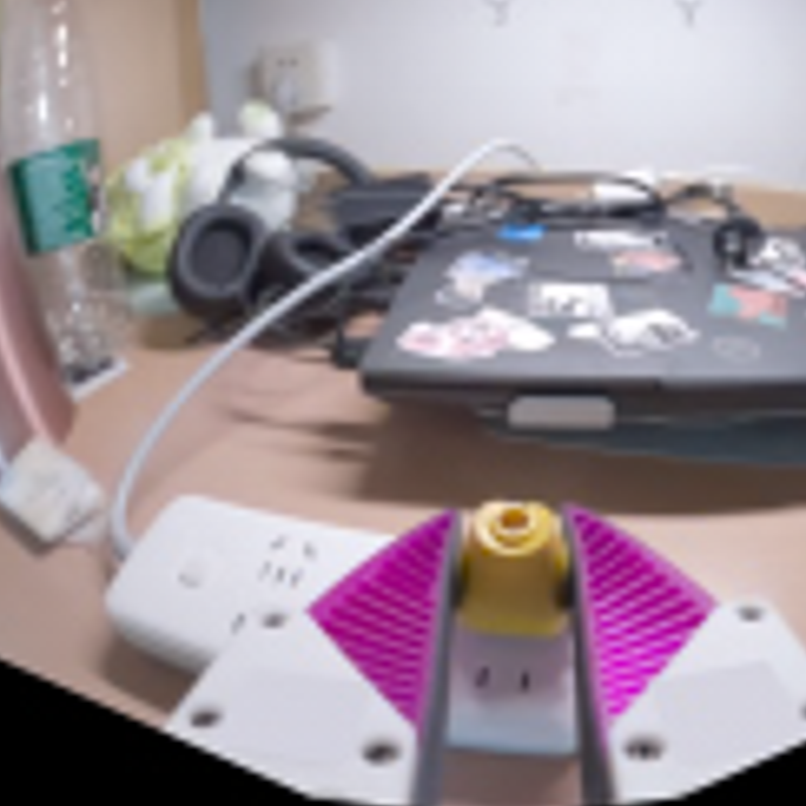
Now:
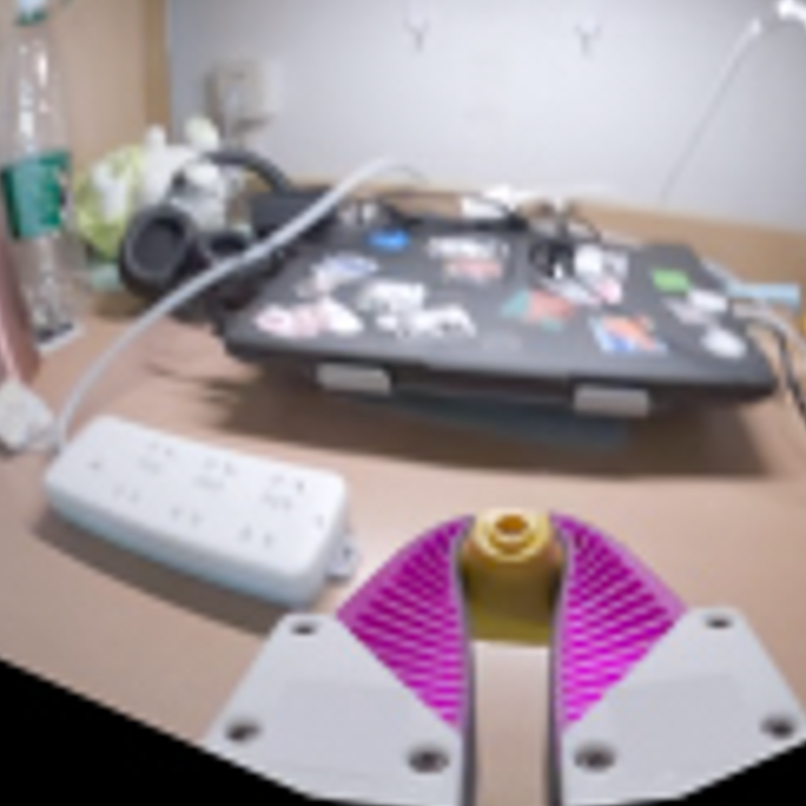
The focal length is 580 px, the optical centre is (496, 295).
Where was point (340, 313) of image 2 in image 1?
[515, 325]
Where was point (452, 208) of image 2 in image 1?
[583, 193]
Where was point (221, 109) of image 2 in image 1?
[272, 99]
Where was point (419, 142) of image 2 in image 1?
[506, 128]
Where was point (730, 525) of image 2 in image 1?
out of view
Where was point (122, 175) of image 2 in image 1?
[164, 171]
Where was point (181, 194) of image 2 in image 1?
[243, 191]
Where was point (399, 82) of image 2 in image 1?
[481, 61]
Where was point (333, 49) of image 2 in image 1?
[401, 27]
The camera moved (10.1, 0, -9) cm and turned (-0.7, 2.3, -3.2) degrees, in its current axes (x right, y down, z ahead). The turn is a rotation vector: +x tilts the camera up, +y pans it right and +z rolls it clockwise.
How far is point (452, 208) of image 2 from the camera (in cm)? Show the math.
Same point in image 1: (583, 193)
Lens distortion: small
Corrected for the turn = (583, 193) rotated by (0.7, -2.3, 3.2) degrees = (565, 191)
Shift in x = 565 - 452 = 113 px
Pixels from centre = 565 - 496 = 69 px
Depth = (focal length · move right - pixels from centre · move ahead) / shift = (580 · 10.1 - 69 · (-9)) / 113 = (5858 - (-621)) / 113 = 6479 / 113 = 57.3 cm
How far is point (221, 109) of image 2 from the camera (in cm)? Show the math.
Same point in image 1: (272, 99)
Lens distortion: too large to triangulate
Depth by eye ≈ 74.3 cm
